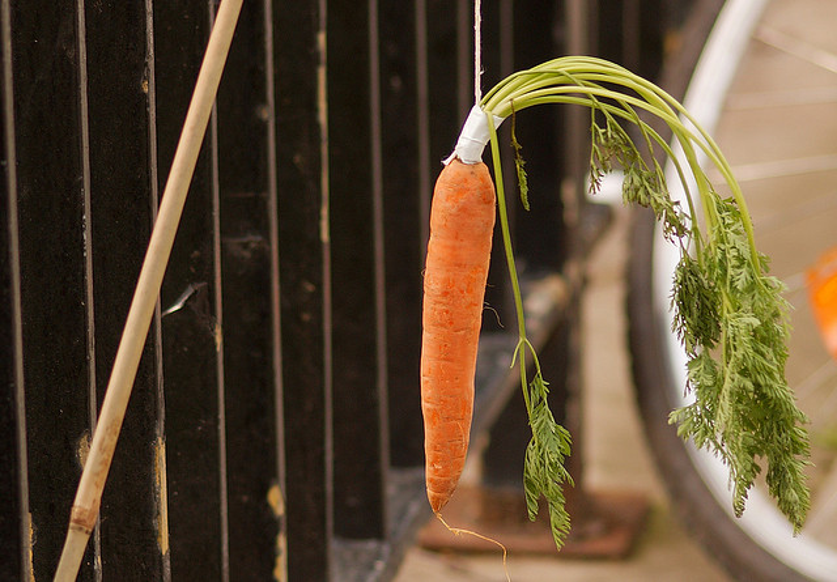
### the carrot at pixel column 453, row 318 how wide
30 millimetres wide.

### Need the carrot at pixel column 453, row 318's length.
Maybe 192 millimetres.

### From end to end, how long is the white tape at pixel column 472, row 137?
Roughly 27 millimetres at its longest.

